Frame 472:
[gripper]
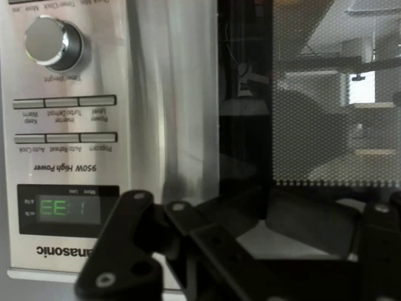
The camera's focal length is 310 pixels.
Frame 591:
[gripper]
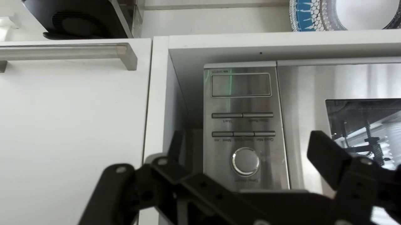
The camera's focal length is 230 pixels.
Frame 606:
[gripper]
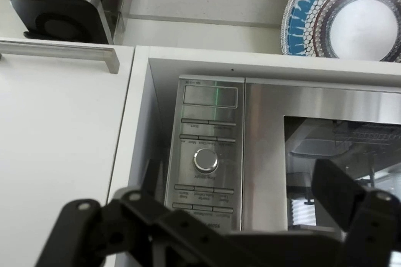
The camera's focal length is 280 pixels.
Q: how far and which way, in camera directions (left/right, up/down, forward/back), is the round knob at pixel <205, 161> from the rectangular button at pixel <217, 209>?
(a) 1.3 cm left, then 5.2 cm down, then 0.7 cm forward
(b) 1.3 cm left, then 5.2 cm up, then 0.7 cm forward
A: b
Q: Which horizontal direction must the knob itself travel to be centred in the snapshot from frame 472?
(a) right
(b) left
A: a
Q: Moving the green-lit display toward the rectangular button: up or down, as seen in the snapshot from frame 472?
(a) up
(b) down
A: a
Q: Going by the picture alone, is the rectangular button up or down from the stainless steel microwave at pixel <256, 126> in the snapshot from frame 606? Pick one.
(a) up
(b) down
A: b
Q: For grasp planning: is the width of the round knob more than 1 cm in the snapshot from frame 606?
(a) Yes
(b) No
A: a
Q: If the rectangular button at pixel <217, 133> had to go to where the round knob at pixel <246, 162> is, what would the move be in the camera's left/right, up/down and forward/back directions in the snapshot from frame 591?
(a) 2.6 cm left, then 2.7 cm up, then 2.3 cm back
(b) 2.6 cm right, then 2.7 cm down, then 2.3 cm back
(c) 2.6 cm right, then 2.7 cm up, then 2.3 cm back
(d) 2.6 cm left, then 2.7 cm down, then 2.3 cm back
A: b
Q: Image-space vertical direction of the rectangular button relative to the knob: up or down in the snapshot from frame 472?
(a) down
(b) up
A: a
